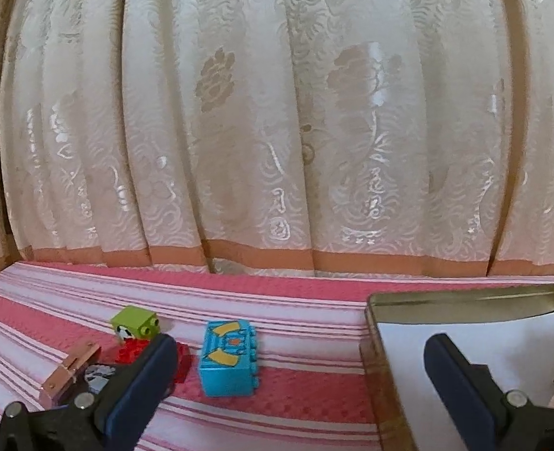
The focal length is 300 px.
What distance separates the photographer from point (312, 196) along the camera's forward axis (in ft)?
1.242

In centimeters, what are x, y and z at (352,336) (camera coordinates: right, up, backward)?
(7.4, -10.9, -27.0)

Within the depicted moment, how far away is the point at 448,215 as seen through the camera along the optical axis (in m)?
0.357

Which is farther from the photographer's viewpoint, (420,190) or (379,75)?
(420,190)

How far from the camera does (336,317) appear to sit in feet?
0.994

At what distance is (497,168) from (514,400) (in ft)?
1.197

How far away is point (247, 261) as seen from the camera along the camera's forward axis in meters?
0.415

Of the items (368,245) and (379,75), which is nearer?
(379,75)

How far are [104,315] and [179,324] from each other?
0.106 m

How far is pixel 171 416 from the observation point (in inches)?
6.96

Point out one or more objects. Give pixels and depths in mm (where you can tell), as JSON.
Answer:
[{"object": "green brick", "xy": [134, 321], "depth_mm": 247}, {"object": "blue toy brick", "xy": [230, 365], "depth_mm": 195}, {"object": "red-and-white striped cloth", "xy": [261, 429], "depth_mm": 170}, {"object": "red brick", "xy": [134, 349]}]

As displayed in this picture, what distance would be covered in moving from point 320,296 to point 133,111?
338 mm

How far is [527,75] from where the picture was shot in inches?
9.66

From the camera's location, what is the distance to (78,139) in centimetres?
38.8

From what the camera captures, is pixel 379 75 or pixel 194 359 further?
pixel 379 75

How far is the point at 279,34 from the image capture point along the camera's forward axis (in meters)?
0.297

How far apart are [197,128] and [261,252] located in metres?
0.195

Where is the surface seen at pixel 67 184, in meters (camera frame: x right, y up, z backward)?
(-0.353, 0.077, -0.406)
